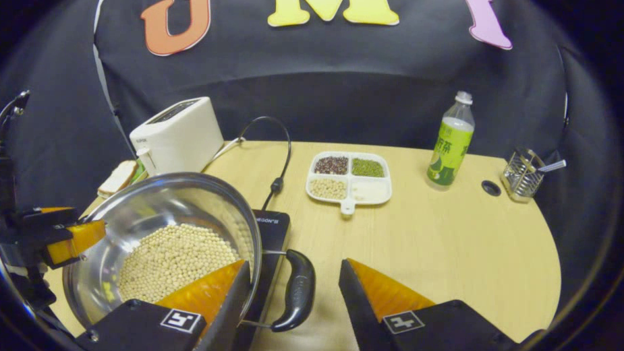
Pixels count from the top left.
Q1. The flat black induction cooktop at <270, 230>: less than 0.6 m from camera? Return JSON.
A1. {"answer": true}

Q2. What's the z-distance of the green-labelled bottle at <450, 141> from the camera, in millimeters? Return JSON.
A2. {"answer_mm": 323}

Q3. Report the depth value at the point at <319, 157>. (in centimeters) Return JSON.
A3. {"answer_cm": 47.4}

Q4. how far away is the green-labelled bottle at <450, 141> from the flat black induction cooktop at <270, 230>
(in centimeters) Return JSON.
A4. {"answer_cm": 33.9}

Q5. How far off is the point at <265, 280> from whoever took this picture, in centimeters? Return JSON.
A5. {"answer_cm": 20.8}

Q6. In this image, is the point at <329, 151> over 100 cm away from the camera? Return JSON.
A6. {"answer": false}

